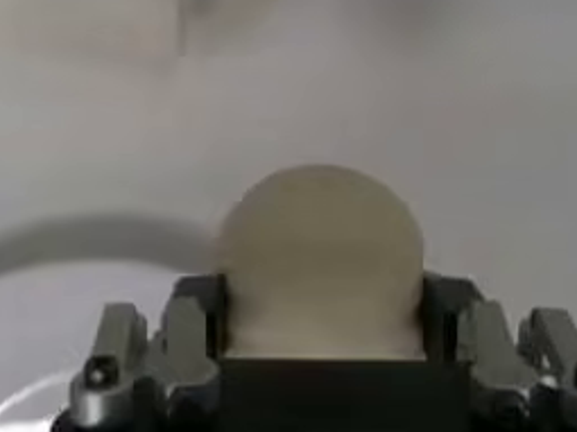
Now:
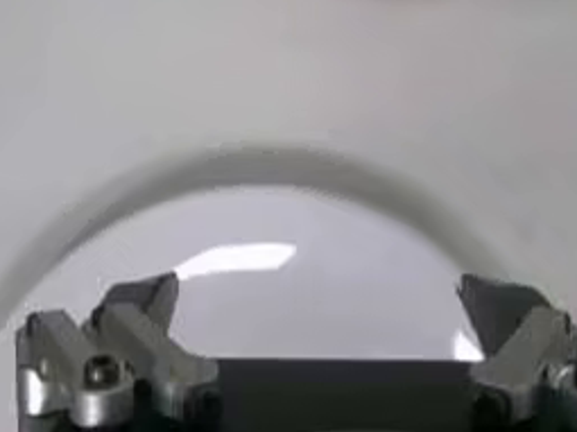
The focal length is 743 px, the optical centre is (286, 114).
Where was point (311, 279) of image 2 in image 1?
hidden
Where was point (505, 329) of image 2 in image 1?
on the gripper
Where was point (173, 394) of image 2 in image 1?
on the gripper
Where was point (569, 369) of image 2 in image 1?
on the gripper
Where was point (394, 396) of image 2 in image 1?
on the gripper
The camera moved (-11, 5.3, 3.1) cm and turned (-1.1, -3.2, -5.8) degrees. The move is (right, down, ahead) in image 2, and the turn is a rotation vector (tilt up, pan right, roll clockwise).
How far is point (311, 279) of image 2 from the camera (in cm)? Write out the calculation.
In image 1: hidden, so can't triangulate
Depth ~ 40.3 cm
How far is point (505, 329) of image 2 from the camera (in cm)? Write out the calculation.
In image 1: it moves with the camera, so can't triangulate
Depth ~ 18.0 cm
